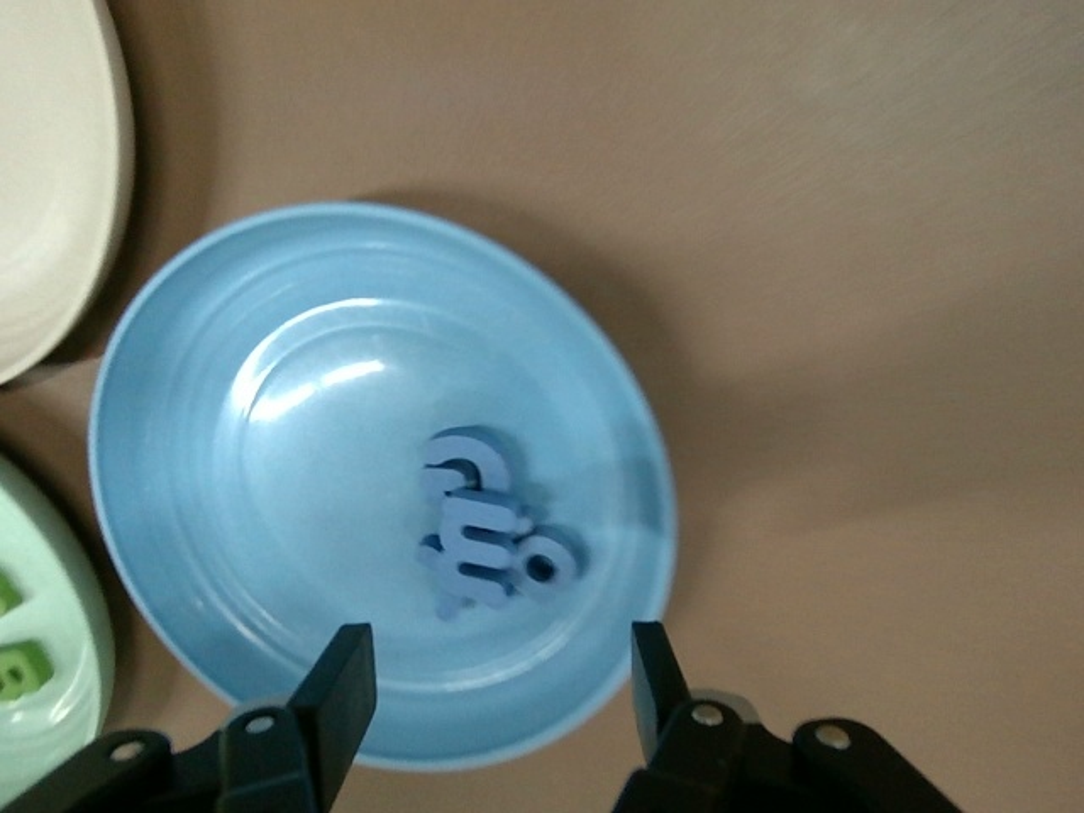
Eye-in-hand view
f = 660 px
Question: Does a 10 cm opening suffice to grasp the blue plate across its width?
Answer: no

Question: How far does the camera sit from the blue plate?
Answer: 22.5 cm

